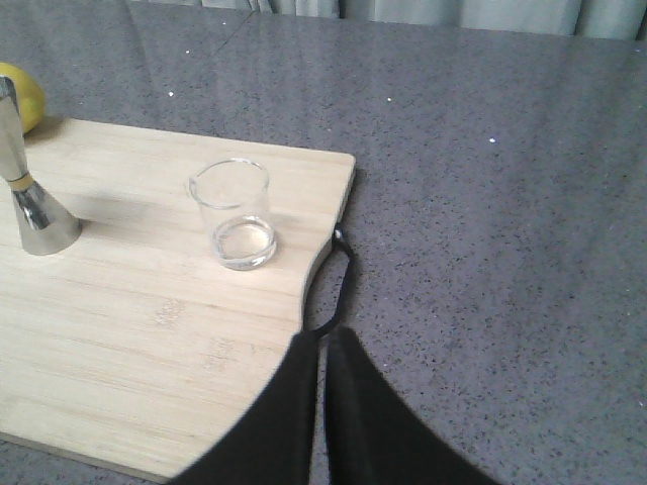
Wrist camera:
The point at (318, 316) has a depth from the camera of 32.7 cm.
From where the picture was taken, the point at (304, 192) is about 39.2 cm away.
The camera is separated from the point at (506, 385) by 28.9 cm.
